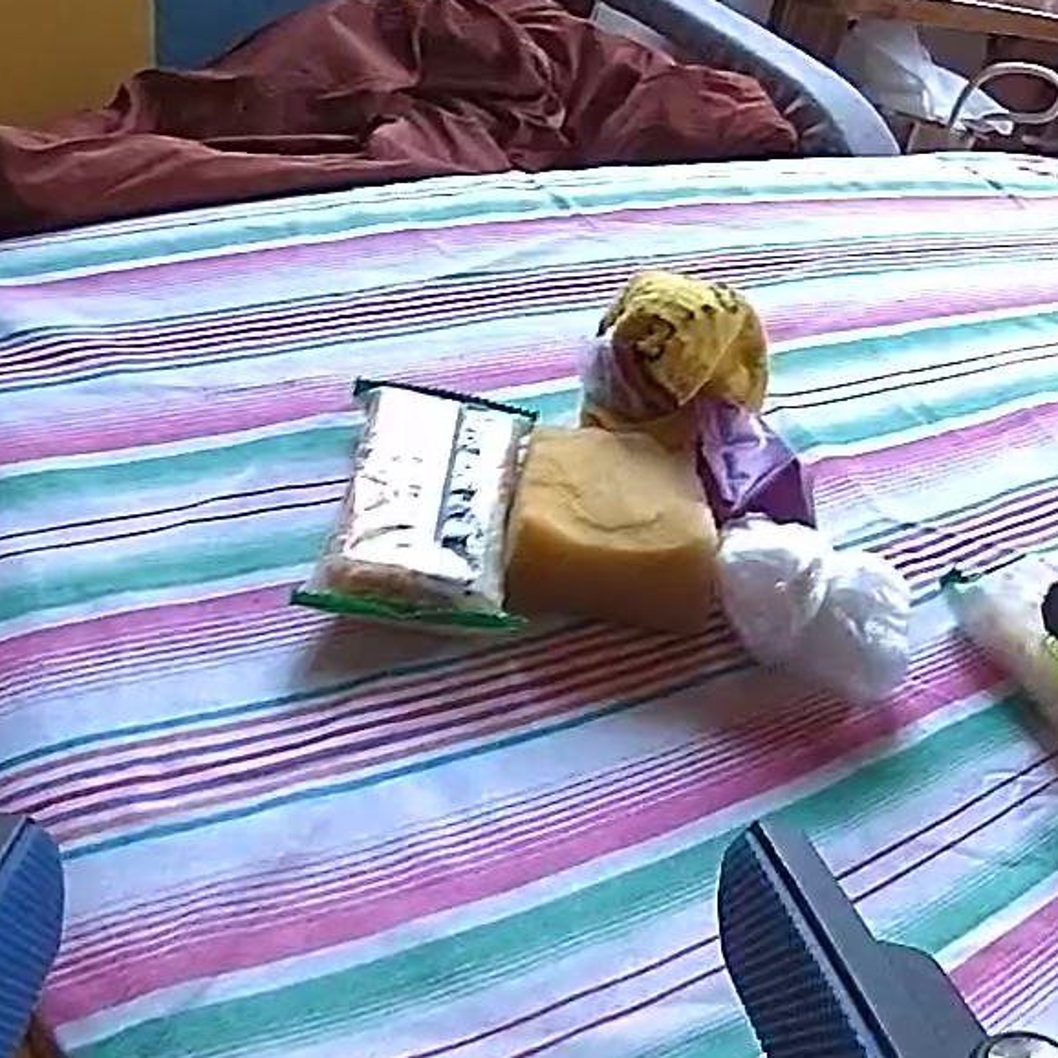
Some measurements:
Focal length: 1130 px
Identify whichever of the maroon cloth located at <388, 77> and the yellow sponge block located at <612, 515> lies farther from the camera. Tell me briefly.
Farther: the maroon cloth
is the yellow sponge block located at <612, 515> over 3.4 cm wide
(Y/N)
Y
